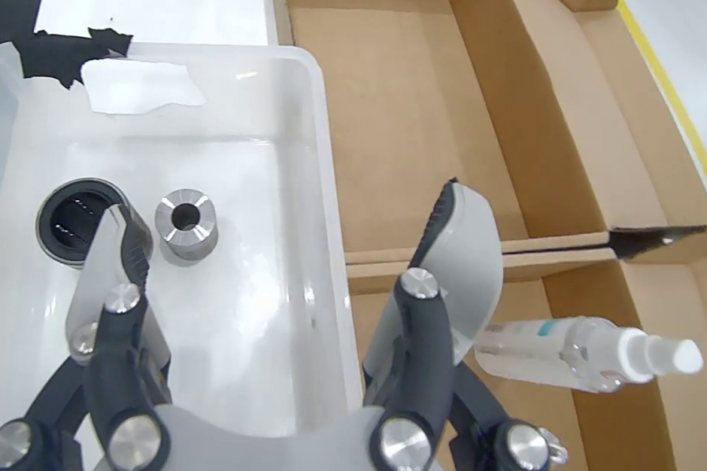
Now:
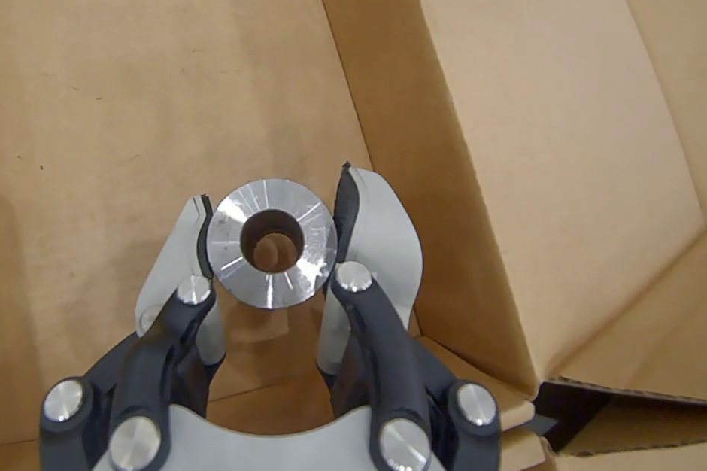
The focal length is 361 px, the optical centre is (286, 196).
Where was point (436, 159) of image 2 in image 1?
[554, 149]
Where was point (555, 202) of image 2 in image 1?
[603, 173]
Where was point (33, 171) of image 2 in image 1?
[340, 131]
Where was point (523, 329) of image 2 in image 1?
[599, 210]
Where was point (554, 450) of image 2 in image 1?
[617, 262]
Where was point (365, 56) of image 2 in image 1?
[510, 110]
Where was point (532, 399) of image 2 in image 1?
[605, 237]
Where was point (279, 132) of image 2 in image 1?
[460, 139]
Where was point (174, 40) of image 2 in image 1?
[410, 87]
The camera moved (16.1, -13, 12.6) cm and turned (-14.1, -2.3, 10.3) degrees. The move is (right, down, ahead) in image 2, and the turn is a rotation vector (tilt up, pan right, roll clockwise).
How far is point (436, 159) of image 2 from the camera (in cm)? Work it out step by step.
In image 1: (554, 149)
Lens distortion: too large to triangulate
Estimated depth ≈ 12.4 cm
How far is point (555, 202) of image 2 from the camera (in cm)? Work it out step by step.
In image 1: (603, 173)
Lens distortion: too large to triangulate
Estimated depth ≈ 11.7 cm
